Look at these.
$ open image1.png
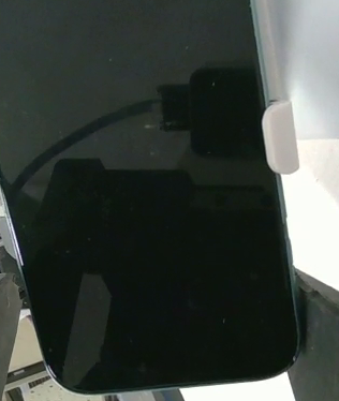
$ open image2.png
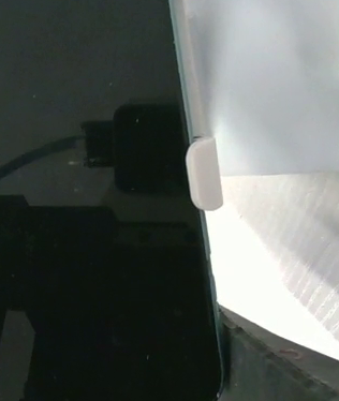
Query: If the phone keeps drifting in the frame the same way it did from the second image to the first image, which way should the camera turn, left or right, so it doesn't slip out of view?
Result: right
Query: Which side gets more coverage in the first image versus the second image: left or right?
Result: left
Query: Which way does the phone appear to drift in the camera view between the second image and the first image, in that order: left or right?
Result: right
